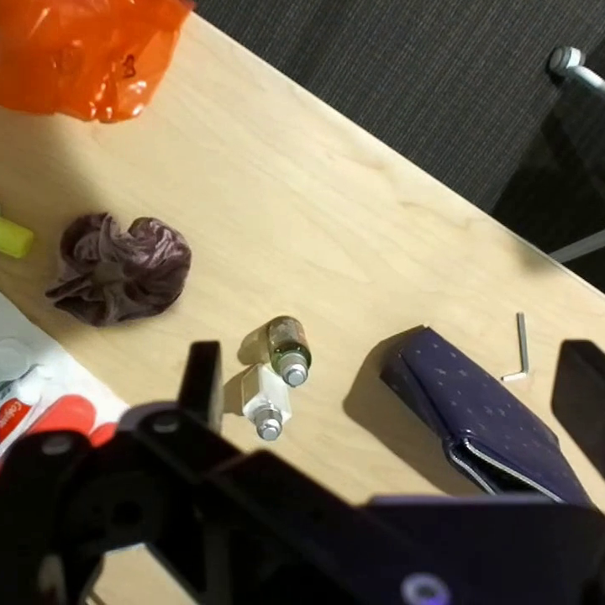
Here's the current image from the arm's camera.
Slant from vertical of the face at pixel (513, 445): 7°
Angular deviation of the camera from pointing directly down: 21°
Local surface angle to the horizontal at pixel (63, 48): 25°
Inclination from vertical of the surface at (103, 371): 90°
